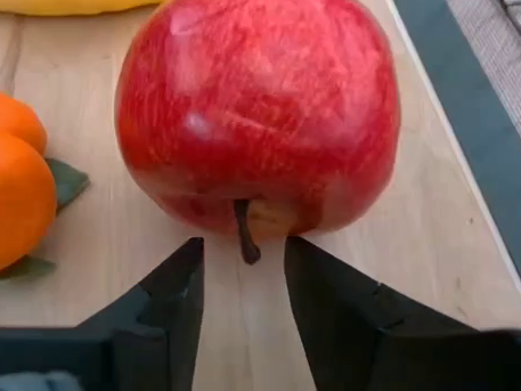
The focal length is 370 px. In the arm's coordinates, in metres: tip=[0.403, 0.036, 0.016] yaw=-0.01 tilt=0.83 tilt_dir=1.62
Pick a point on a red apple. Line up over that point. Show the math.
Red apple: at (258, 100)
Spot straight below the gripper: (243, 250)
Error right in the picture ≈ 0.003 m
Error up in the picture ≈ 0.020 m
Picture right, in the arm's axes = (cos(yaw), sin(yaw)) = (cos(-0.01), sin(-0.01)) = (1.000, -0.010)
Picture up, in the arm's axes = (-sin(yaw), cos(yaw)) = (0.010, 1.000)
Move = error right * picture right + error up * picture up = 0.003 * (1.000, -0.010) + 0.020 * (0.010, 1.000) = (0.003, 0.020) m
Target = tip + move = (0.403, 0.036) + (0.003, 0.020) = (0.406, 0.056) m
Distance to move = sqrt(0.003^2 + 0.020^2) = 0.02022 m
Lined up already (within 0.02 m)? 0.02022 >= 0.02, so no
